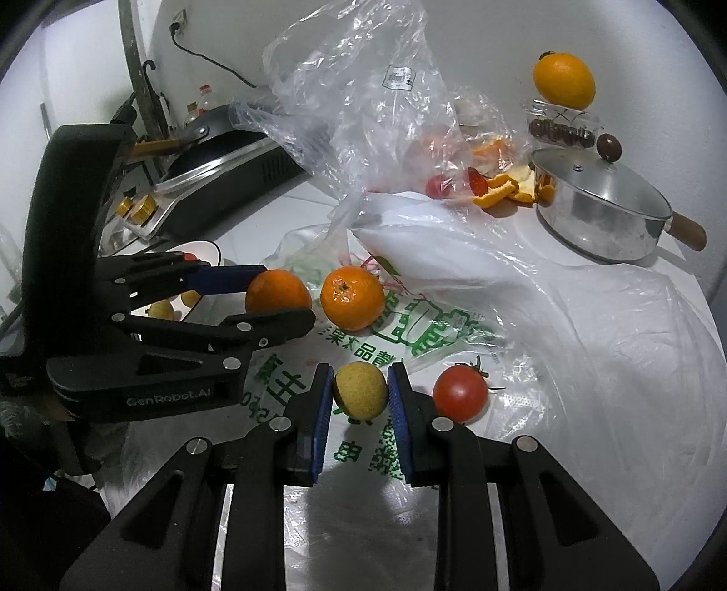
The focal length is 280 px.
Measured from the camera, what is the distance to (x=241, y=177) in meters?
0.349

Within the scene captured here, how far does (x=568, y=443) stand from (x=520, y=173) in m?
0.309

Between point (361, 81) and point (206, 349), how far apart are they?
0.286 meters

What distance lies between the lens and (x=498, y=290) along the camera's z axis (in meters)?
0.136

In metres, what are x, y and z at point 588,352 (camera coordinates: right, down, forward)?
(0.138, 0.033, 0.124)

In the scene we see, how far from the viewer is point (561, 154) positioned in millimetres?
212

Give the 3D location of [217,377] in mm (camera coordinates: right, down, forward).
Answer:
(-51, 29, 88)

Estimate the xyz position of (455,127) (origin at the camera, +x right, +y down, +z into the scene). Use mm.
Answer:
(97, -172, 235)

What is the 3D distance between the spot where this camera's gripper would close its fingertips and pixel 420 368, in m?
0.043

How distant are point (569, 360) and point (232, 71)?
92.6 centimetres

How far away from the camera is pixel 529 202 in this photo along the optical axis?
0.268 meters

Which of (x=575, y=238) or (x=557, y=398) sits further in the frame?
(x=575, y=238)

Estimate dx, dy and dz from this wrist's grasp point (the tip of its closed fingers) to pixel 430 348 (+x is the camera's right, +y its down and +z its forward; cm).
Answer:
(4.1, -0.6, 3.2)

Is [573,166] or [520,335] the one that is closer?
[520,335]

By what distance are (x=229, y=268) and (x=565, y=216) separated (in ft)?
0.928

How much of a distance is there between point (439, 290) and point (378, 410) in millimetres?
76

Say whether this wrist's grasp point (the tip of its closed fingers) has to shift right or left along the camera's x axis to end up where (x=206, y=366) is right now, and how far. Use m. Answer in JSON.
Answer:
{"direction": "left", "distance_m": 0.057}

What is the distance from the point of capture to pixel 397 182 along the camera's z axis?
0.861ft

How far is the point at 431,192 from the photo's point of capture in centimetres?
26.3

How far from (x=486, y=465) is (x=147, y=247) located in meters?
0.541

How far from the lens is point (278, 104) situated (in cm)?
38.7

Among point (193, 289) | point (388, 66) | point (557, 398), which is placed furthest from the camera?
point (388, 66)

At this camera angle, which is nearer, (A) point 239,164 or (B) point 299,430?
(B) point 299,430

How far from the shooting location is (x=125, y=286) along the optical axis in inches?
4.30

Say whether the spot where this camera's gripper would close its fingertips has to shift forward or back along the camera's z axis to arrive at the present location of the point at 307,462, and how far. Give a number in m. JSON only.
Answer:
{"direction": "back", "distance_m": 0.061}

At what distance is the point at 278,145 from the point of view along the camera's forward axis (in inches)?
14.32

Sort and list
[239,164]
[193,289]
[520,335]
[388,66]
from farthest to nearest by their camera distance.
1. [239,164]
2. [388,66]
3. [193,289]
4. [520,335]
